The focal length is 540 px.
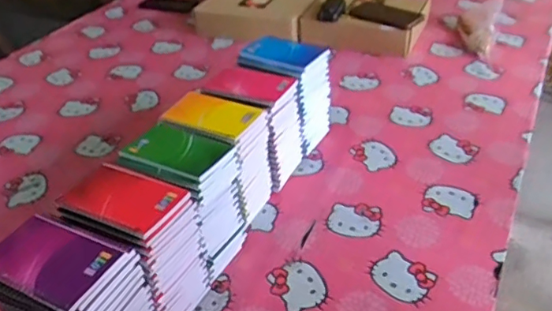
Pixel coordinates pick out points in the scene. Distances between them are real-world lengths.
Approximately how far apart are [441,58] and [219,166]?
826 millimetres

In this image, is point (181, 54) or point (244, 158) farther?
point (181, 54)

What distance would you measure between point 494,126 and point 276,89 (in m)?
0.47

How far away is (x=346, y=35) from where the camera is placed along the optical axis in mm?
1343

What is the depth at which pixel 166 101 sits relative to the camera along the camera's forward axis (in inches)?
45.57

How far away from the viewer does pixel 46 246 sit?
56.1cm

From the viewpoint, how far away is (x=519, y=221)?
7.058 feet

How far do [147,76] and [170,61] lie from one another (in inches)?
3.28

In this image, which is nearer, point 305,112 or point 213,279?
point 213,279

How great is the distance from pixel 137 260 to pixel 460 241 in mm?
474

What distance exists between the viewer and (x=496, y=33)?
4.537 feet

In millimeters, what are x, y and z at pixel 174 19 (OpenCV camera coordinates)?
(-293, -394, 1565)

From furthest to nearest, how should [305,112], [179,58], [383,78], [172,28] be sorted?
[172,28], [179,58], [383,78], [305,112]

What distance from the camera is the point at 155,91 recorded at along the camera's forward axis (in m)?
1.21

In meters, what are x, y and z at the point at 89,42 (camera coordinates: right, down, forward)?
(-0.505, -0.306, 1.462)

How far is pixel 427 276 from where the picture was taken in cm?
73.1

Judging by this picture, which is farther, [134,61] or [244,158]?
[134,61]

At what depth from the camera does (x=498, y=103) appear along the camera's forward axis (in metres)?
1.12

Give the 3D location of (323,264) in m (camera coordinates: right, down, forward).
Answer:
(0.067, 0.153, 0.756)

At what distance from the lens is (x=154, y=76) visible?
128.2 centimetres

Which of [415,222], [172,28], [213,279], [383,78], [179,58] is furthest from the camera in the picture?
[172,28]

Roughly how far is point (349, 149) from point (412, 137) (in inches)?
5.17

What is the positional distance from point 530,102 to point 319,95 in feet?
1.69
